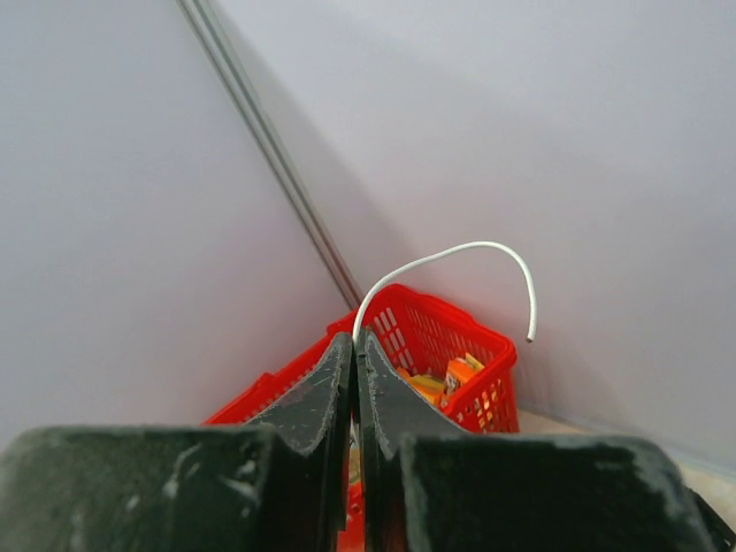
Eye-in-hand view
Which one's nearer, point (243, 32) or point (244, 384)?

Point (243, 32) and point (244, 384) differ in depth, and the closer of them is point (243, 32).

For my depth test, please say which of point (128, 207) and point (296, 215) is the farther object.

Between point (128, 207) and point (296, 215), the object deeper in the scene is point (296, 215).

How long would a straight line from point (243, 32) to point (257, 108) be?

Point (243, 32) and point (257, 108) sit about 119 millimetres from each other.

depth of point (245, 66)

The estimated depth of point (245, 66) from the camera is 737 millimetres.

